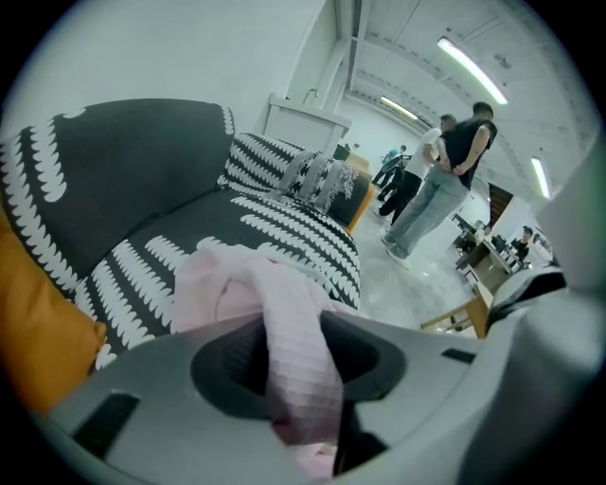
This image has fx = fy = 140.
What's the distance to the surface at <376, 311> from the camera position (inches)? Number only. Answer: 28.8
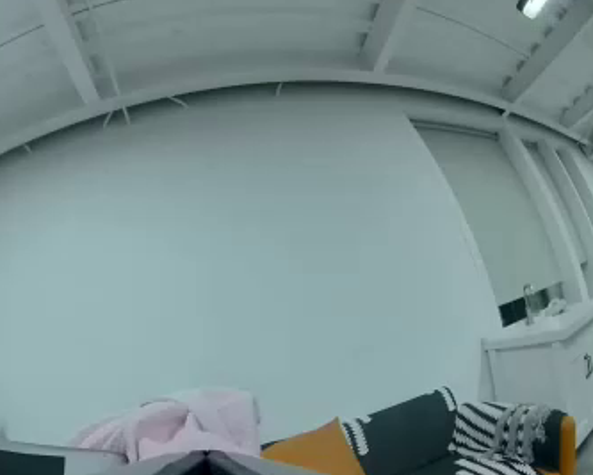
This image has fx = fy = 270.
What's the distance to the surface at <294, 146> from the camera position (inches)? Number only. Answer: 67.0
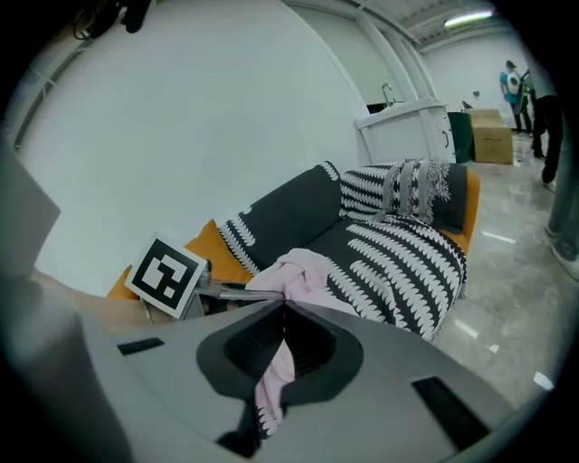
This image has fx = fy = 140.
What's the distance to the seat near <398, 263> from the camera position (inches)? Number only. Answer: 11.7
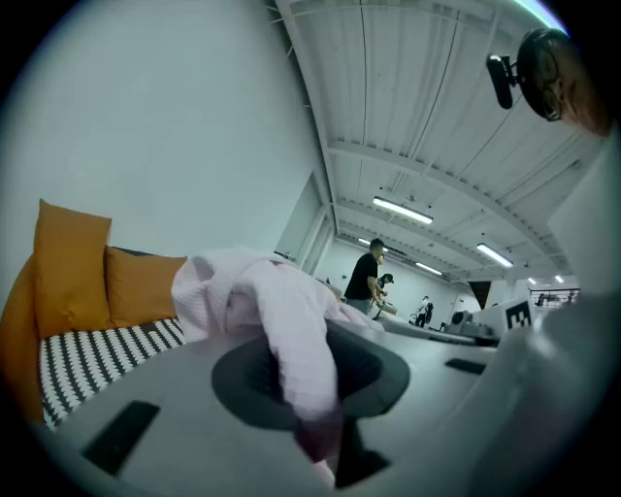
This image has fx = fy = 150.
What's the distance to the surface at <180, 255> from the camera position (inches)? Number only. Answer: 33.4
